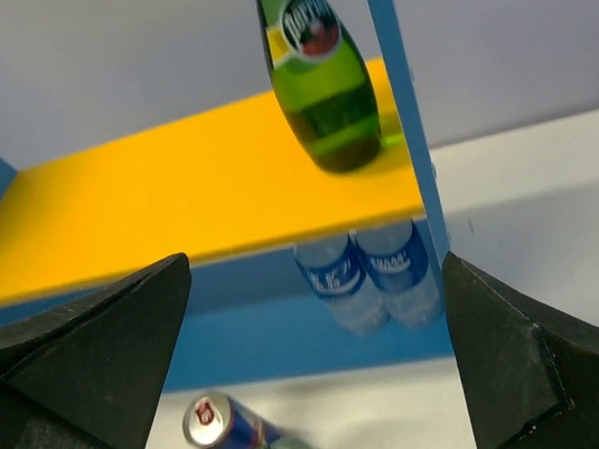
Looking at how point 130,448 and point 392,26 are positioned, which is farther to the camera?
point 392,26

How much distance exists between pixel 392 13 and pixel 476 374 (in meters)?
0.16

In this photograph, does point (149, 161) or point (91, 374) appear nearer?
point (91, 374)

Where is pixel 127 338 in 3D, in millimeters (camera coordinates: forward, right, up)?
(110, -42, -28)

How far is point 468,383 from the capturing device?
11.8cm

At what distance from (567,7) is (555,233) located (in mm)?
291

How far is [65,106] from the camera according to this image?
695 millimetres

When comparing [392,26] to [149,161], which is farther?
[149,161]

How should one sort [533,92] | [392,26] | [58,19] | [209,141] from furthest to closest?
[533,92], [58,19], [209,141], [392,26]

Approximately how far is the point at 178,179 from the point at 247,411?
244 millimetres

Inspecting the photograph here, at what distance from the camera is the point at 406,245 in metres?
0.41

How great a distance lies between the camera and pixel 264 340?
0.60 meters

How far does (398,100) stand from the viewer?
0.764 feet

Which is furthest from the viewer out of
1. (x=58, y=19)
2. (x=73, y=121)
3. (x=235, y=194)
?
(x=73, y=121)

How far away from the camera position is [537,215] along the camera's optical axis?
561 mm

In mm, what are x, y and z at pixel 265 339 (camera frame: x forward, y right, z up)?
(601, -44, -155)

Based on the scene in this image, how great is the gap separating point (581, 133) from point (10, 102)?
2.832ft

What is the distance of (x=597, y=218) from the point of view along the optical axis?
0.53 meters

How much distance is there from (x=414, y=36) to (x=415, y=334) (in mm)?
388

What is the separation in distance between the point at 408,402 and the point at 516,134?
1.429ft

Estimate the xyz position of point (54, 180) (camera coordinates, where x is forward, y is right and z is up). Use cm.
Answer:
(53.1, -28.7, 5.2)

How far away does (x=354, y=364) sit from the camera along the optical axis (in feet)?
1.74

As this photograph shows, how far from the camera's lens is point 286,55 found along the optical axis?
0.910ft
